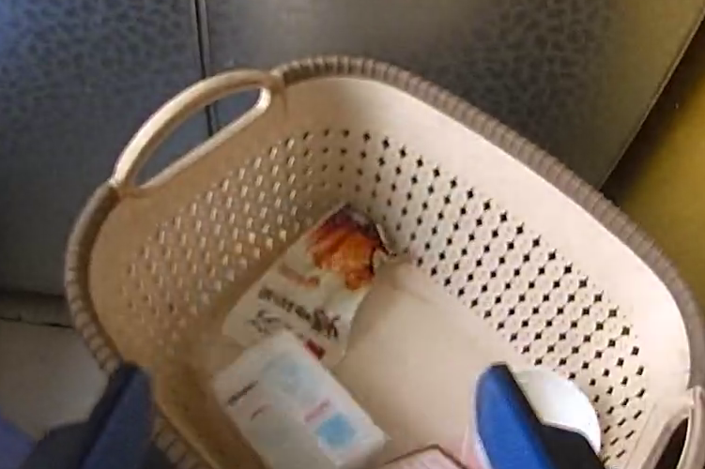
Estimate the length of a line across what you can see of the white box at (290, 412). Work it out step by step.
Physical span ≈ 6.3 cm
Edges: (250, 446), (334, 376)
Apparent span = √((334 - 250)² + (446 - 376)²) = 109 px
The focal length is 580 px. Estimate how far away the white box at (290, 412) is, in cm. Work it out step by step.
Depth = focal length · physical span / apparent span = 580 · 6.3 / 109 = 33.5 cm
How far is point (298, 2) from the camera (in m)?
0.368
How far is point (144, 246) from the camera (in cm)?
29.7
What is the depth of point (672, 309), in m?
0.251
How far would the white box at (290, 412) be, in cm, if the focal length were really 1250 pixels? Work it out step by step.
Depth = focal length · physical span / apparent span = 1250 · 6.3 / 109 = 72.2 cm
